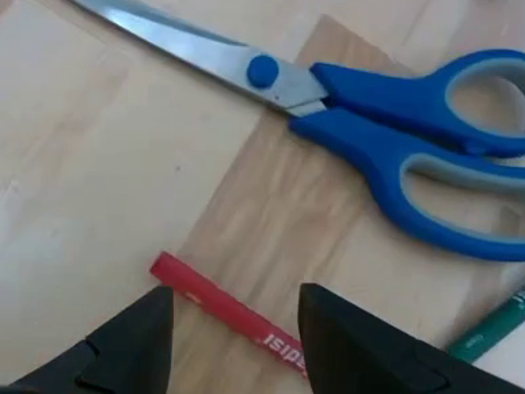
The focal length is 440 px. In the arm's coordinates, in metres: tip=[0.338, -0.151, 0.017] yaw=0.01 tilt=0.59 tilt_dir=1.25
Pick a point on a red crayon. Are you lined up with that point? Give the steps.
Red crayon: pixel (229, 315)
Going straight down, the gripper lands at: (219, 308)
Gap right in the picture ~ 0.003 m
Gap up in the picture ~ -0.002 m
Picture right, in the arm's axes = (cos(yaw), sin(yaw)) = (cos(0.01), sin(0.01)) = (1.000, 0.010)
Picture up, in the arm's axes = (-sin(yaw), cos(yaw)) = (-0.010, 1.000)
Move = gap right * picture right + gap up * picture up = 0.003 * (1.000, 0.010) + (-0.002) * (-0.010, 1.000) = (0.003, -0.002) m
New position = tip + move = (0.338, -0.151) + (0.003, -0.002) = (0.341, -0.153) m
Length of the move = sqrt(0.003**2 + (-0.002)**2) = 0.004 m
Lined up (within 0.02 m)? 0.004 < 0.02, so yes
